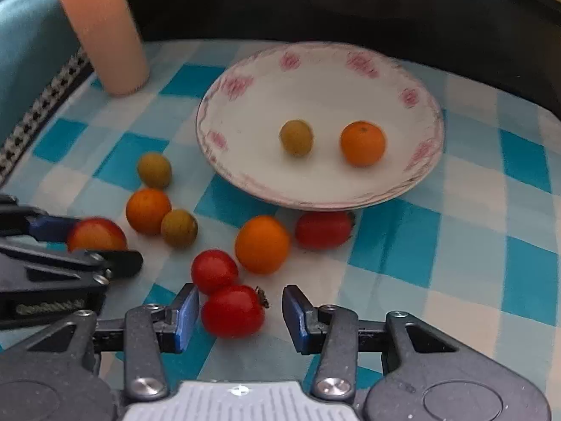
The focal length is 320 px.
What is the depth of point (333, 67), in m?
0.26
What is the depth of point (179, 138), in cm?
27.0
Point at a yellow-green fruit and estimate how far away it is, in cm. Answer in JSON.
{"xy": [153, 169], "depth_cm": 23.1}
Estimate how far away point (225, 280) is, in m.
0.18
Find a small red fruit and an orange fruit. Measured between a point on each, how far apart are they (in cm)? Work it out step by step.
Small red fruit: at (212, 269), depth ≈ 18.2 cm
Orange fruit: at (262, 242), depth ≈ 17.8 cm
Difference across the image ≈ 3.3 cm
Depth difference = 18.2 − 17.8 = 0.4 cm
Straight-line distance = √(difference across the image² + depth difference²) = √(3.3² + 0.4²) = 3.3 cm
